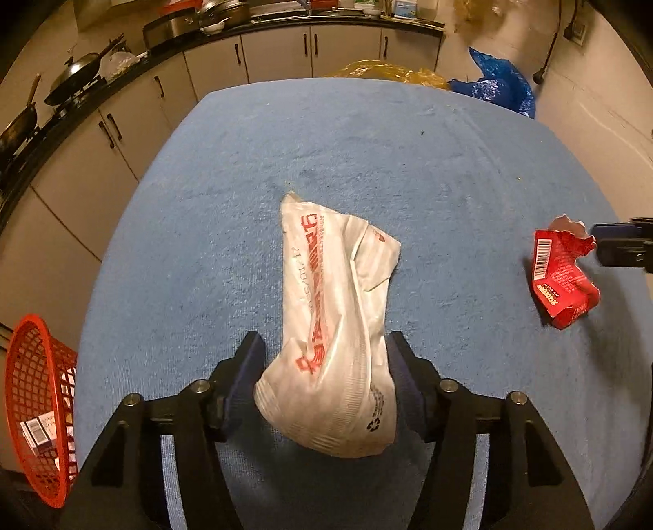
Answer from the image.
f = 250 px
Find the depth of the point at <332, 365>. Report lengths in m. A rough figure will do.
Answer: 0.09 m
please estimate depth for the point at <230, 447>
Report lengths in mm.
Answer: 95 mm
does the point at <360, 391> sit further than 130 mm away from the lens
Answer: nope
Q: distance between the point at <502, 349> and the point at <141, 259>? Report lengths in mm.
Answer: 247 mm
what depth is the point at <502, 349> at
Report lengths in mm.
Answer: 117 mm
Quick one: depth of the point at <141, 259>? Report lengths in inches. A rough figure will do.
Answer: 6 in
